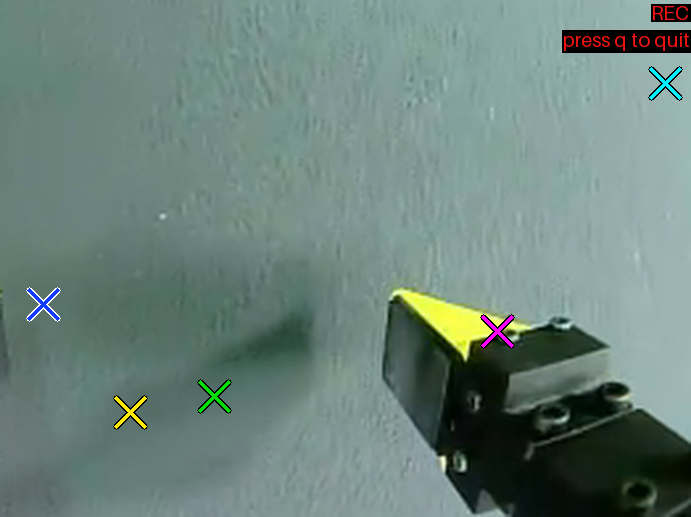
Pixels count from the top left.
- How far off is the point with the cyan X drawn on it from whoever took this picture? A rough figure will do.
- 0.16 m
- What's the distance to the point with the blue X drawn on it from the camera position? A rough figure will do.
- 0.12 m
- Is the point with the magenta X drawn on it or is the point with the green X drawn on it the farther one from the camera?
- the point with the green X drawn on it
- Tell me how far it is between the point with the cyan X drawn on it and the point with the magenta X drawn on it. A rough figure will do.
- 0.12 m
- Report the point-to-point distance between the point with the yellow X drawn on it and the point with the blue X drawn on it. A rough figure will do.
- 0.03 m
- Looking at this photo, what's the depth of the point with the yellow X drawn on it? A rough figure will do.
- 0.13 m
